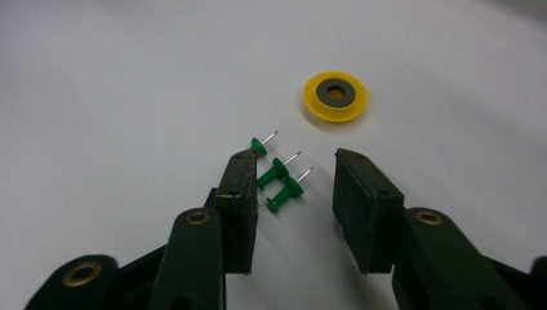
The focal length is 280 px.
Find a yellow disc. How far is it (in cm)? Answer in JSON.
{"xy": [334, 92], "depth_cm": 13.0}
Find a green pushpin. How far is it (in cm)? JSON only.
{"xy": [293, 190], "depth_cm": 10.9}
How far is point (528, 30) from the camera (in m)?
0.151
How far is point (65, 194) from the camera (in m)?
0.115
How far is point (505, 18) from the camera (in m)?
0.157
